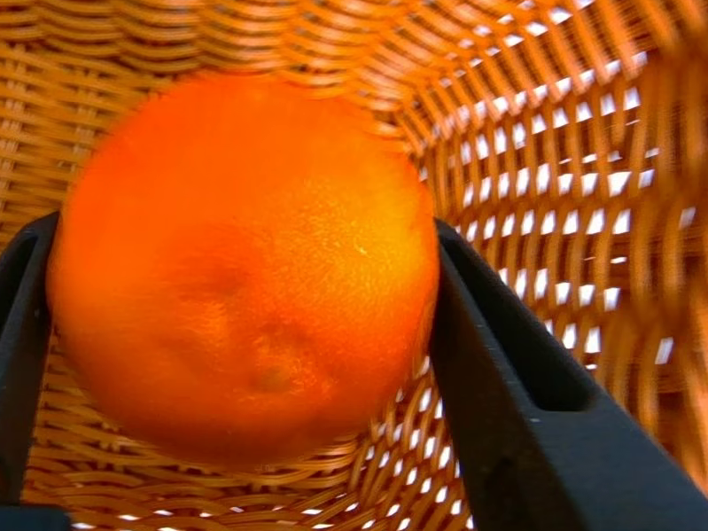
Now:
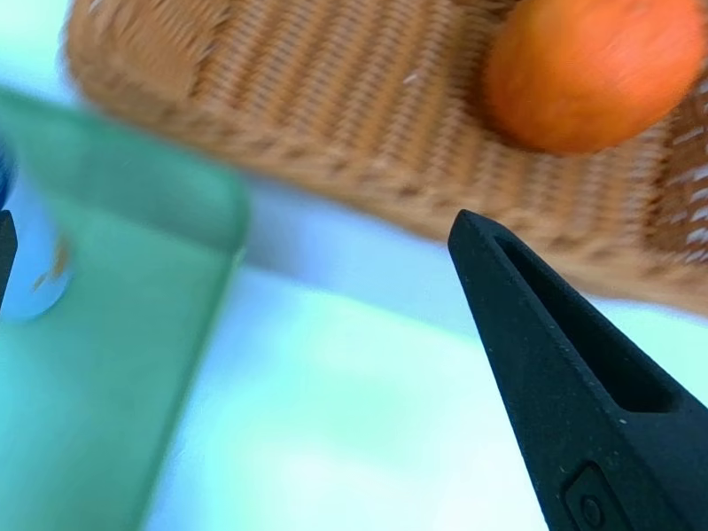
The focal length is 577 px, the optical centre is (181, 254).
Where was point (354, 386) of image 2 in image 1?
out of view
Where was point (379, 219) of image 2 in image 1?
out of view
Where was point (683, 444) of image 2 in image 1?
on the gripper
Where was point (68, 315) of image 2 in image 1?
out of view
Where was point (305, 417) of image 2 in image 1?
out of view
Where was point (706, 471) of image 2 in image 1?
on the gripper
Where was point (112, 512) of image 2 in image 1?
out of view
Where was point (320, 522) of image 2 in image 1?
out of view
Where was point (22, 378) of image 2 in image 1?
out of view
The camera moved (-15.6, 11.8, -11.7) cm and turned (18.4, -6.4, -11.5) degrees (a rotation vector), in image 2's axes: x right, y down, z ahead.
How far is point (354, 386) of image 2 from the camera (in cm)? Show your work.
Match in image 1: out of view, so can't triangulate
Depth ~ 25.3 cm
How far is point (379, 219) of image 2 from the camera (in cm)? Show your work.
Match in image 1: out of view, so can't triangulate
Depth ~ 19.3 cm
